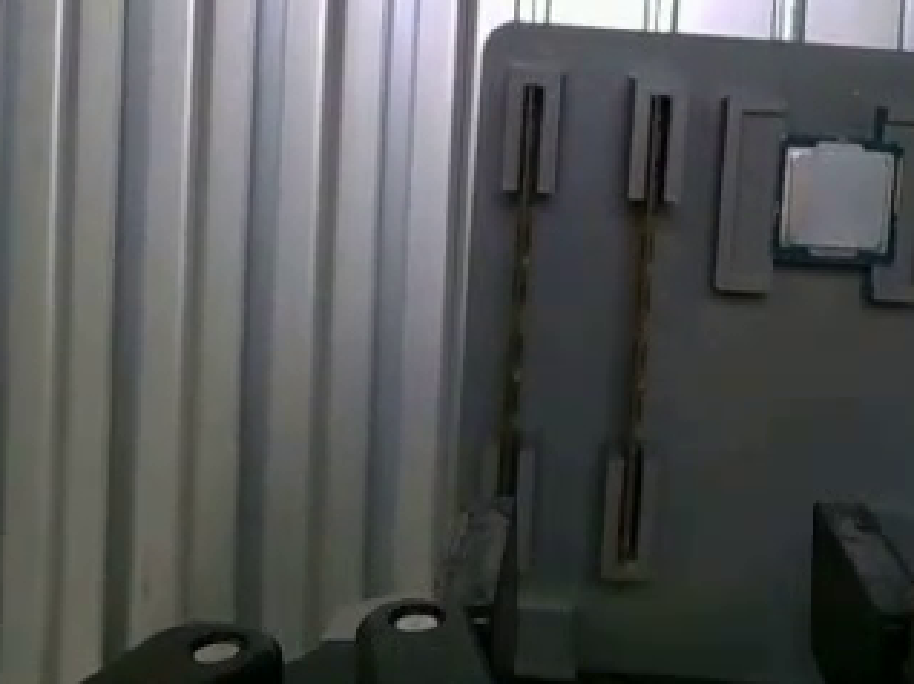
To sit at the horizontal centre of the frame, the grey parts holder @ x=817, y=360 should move left.
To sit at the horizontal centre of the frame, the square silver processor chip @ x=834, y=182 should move left.
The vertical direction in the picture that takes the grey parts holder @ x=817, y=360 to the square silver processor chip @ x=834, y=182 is up.
